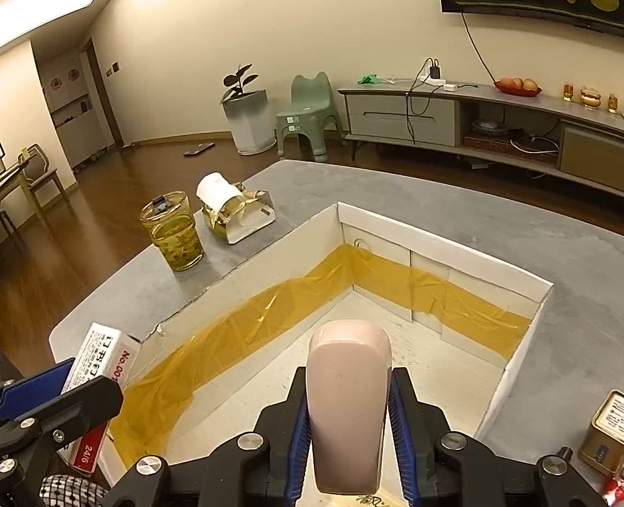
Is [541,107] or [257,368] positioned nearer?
[257,368]

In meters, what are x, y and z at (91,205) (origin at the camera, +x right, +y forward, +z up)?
(-2.111, 2.715, 0.511)

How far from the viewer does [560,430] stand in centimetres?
20.8

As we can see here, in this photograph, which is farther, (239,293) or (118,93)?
(118,93)

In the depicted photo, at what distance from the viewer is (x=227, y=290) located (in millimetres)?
286

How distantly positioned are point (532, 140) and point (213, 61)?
2541mm

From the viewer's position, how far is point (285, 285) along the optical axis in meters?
0.332

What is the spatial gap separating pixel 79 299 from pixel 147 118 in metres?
3.177

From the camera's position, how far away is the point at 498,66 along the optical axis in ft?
4.387

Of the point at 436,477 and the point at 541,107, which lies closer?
the point at 436,477

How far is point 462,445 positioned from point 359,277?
31.6cm

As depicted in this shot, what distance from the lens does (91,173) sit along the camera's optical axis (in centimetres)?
401.3

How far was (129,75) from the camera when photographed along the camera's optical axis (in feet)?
11.475

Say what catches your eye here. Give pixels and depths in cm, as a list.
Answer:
- gold tin [618,426]: 14.9 cm
- pink stapler [348,401]: 8.9 cm
- white box [509,368]: 15.9 cm

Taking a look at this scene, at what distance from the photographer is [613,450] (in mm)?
143

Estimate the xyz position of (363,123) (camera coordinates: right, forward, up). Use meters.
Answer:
(0.257, 1.707, 0.703)

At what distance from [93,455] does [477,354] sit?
0.323m

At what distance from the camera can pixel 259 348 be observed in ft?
1.098
